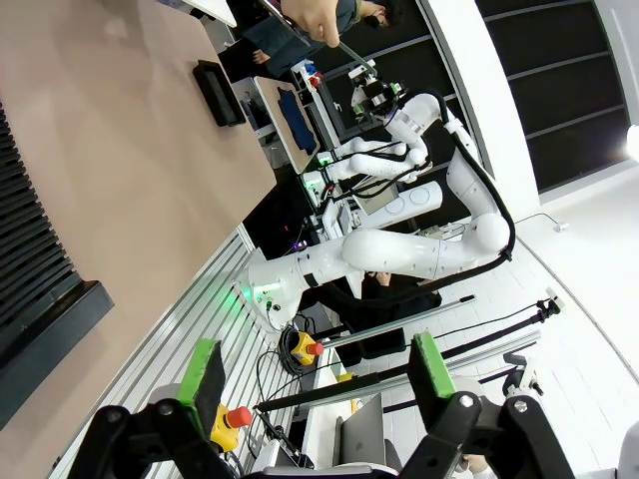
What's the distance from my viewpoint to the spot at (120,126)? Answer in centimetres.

46.4 cm

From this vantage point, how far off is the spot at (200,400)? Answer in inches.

4.2 in

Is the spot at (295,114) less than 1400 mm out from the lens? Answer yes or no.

No

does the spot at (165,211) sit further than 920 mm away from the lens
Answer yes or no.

No

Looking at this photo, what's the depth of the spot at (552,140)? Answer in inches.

167.6 in

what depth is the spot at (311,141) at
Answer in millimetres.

2497 mm

